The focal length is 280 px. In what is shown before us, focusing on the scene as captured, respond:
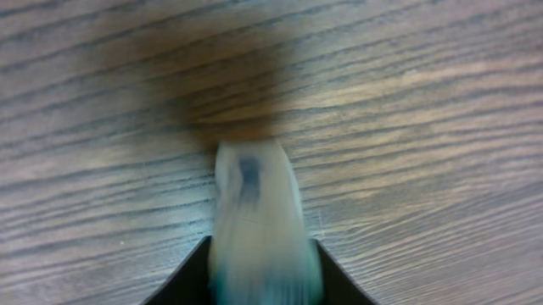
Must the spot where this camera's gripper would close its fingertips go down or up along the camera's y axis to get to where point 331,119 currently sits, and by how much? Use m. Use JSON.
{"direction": "up", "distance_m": 0.048}

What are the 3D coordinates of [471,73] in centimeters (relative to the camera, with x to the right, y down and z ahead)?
(8.5, -3.3, 11.5)

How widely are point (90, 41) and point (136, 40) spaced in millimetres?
14

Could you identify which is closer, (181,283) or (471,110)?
(181,283)

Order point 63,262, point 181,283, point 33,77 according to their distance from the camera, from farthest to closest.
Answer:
point 63,262 > point 33,77 > point 181,283

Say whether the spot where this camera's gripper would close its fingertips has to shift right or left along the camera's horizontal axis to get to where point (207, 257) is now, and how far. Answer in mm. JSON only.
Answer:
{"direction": "left", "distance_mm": 17}

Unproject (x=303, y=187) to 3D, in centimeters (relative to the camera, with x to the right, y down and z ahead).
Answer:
(1.5, 1.7, 12.4)

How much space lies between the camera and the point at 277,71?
0.335 ft

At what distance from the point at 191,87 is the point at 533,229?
20.6 cm

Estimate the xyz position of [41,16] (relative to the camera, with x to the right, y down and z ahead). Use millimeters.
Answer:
(-70, -42, 84)

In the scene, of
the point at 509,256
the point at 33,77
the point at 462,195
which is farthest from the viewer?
the point at 509,256

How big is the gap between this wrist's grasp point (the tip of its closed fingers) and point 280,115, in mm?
51

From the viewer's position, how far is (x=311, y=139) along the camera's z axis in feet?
0.379

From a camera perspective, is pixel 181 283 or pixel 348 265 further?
pixel 348 265

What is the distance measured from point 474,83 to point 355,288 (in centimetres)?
10.7

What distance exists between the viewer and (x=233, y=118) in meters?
0.107

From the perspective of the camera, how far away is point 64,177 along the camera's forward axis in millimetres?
106

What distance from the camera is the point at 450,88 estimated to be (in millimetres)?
116

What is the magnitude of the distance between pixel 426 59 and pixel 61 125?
0.463 ft

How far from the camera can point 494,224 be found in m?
0.154

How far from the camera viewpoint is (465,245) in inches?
6.21

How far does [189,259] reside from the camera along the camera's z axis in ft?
0.246

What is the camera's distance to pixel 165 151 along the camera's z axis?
0.353 ft

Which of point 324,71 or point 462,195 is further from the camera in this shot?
point 462,195

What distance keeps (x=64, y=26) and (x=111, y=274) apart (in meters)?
0.106

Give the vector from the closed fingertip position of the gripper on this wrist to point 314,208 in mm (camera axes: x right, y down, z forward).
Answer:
(22, -7, 35)

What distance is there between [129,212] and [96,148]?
3.0cm
